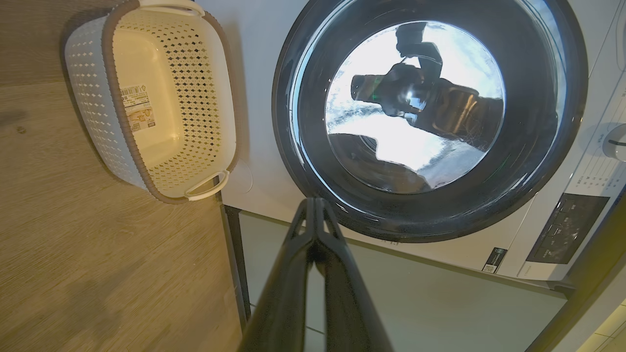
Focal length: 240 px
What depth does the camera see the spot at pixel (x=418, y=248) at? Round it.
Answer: Roughly 0.52 m from the viewpoint.
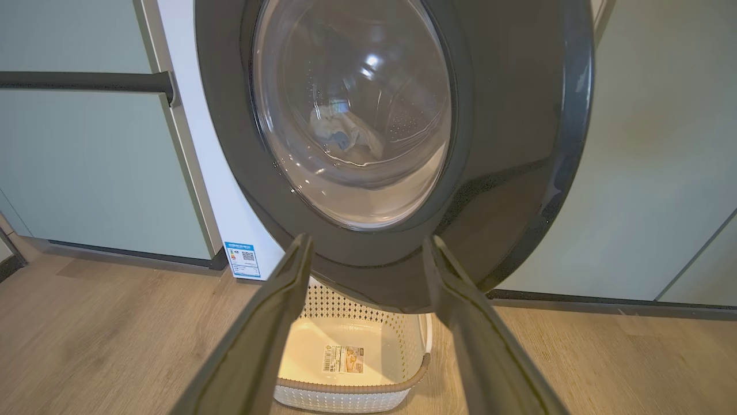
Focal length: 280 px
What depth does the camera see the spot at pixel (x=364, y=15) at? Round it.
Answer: Roughly 0.37 m from the viewpoint.
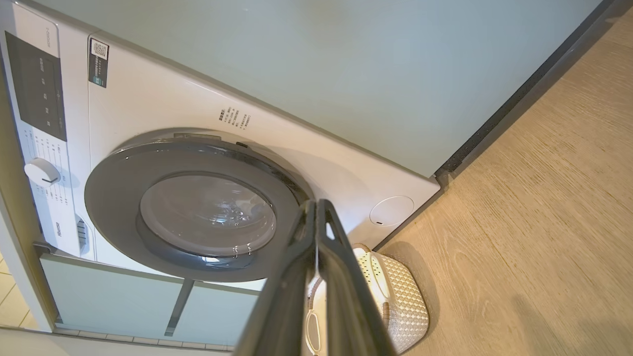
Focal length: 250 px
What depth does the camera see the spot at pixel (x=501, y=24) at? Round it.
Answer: Roughly 0.35 m from the viewpoint.
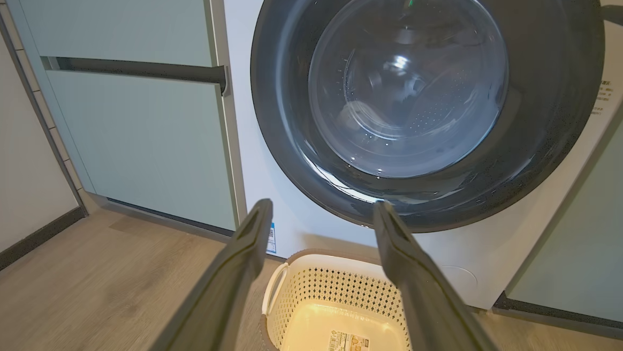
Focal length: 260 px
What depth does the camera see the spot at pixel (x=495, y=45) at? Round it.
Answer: Roughly 0.32 m from the viewpoint.
